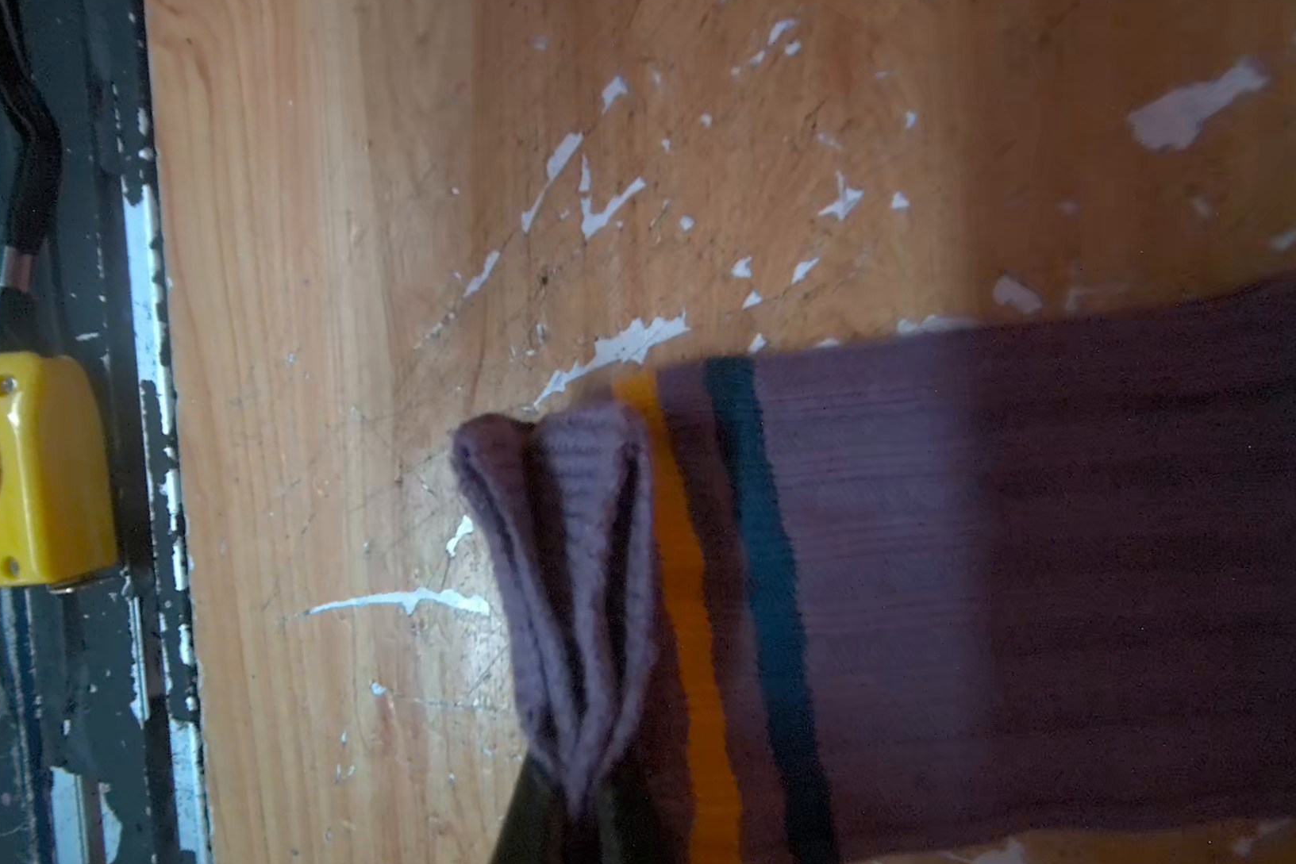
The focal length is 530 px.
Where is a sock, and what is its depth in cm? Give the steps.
Location: (991, 590)
Endpoints: (904, 339), (954, 845)
Span in pixels = √((954 - 904)² + (845 - 339)²) = 508 px
Actual span ≈ 9.4 cm
Depth = focal length × actual span / span in pixels = 530 × 9.4 / 508 = 9.8 cm
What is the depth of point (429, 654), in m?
0.133
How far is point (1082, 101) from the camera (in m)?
0.098
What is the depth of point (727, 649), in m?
0.109
